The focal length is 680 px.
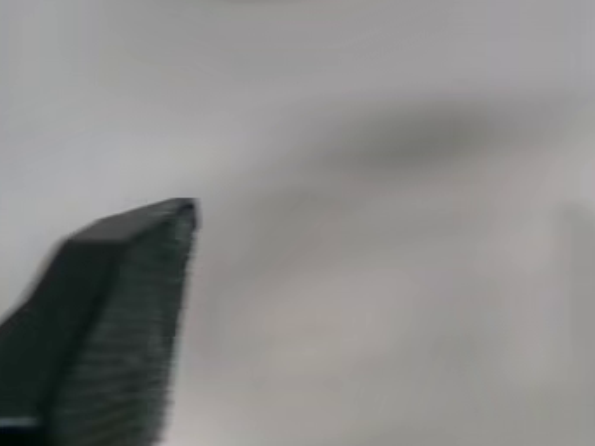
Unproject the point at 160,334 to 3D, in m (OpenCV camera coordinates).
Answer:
(-0.017, 0.013, 0.085)

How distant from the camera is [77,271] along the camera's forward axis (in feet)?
0.240

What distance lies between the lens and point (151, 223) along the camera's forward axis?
8.8 centimetres

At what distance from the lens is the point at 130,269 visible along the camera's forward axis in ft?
0.254

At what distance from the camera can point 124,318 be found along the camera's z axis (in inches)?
2.91

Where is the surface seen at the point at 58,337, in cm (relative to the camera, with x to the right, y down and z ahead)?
(-2.2, 1.1, 6.6)

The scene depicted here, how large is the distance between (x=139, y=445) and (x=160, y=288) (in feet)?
0.059

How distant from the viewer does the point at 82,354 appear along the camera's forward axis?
0.216 ft

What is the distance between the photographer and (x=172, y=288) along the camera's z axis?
91mm

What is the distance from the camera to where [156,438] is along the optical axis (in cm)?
8.5

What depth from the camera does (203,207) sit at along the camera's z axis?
0.379ft

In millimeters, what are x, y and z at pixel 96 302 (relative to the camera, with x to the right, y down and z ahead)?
(-20, 8, 69)

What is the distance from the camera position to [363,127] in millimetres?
122
